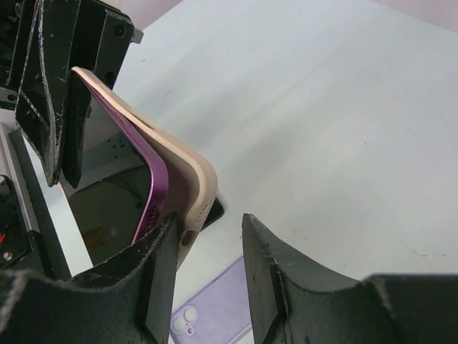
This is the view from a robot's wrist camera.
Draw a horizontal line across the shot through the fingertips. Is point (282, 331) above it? no
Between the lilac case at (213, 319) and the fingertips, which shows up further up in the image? the fingertips
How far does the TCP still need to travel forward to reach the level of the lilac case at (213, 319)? ~2.7 cm
